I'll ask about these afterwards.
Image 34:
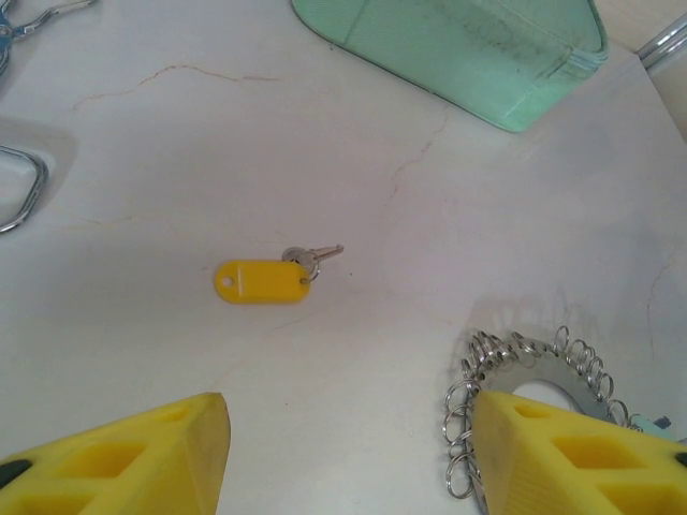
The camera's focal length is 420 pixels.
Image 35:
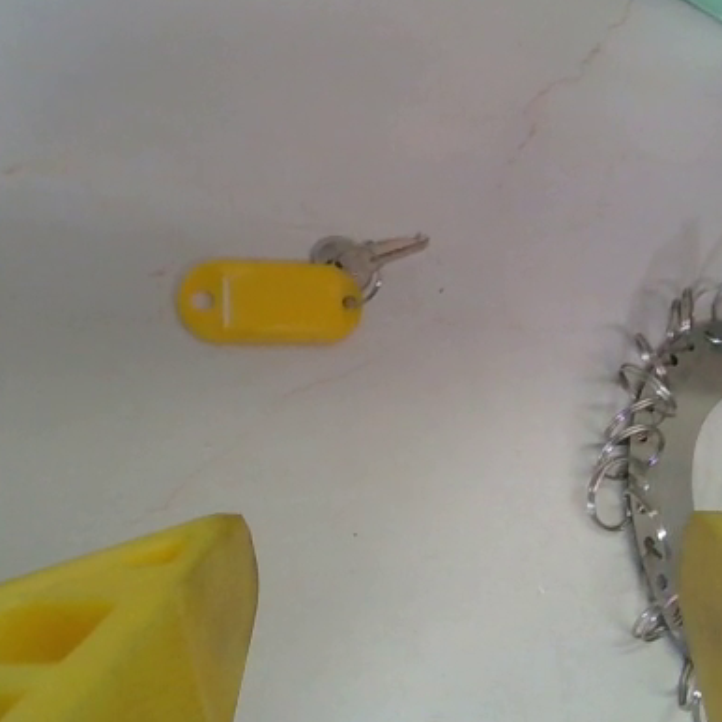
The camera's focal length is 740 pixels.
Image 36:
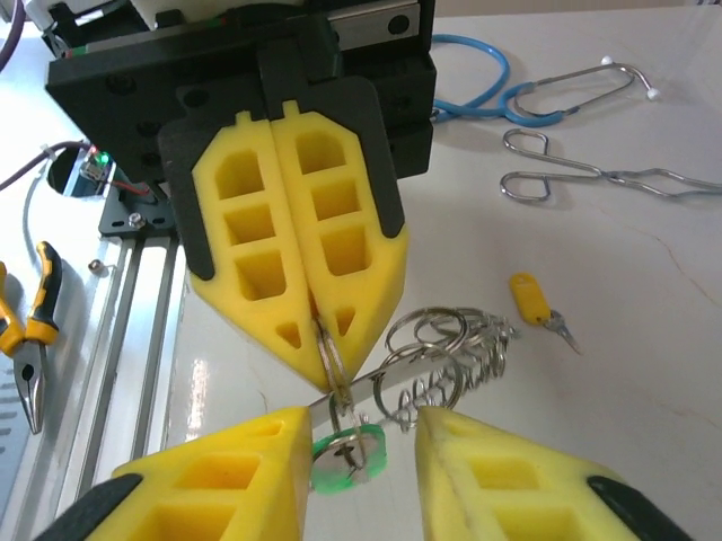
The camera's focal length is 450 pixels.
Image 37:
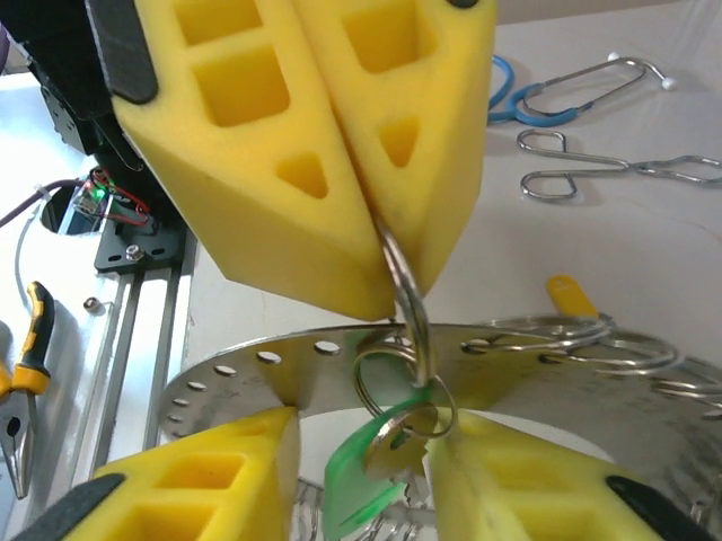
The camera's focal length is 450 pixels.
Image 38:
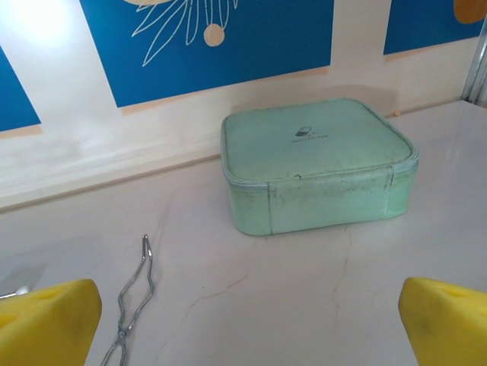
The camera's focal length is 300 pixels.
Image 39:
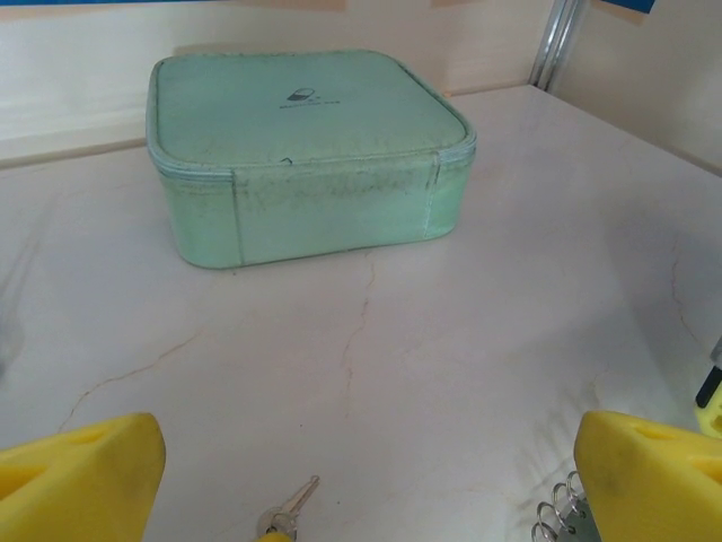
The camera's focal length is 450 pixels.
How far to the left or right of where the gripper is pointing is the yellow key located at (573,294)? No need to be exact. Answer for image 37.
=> Close to 0.15 meters to the right.
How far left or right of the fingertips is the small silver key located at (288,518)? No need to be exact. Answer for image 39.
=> About 0.04 meters to the left.
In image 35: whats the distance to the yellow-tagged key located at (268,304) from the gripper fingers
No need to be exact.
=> The gap is 0.11 meters.
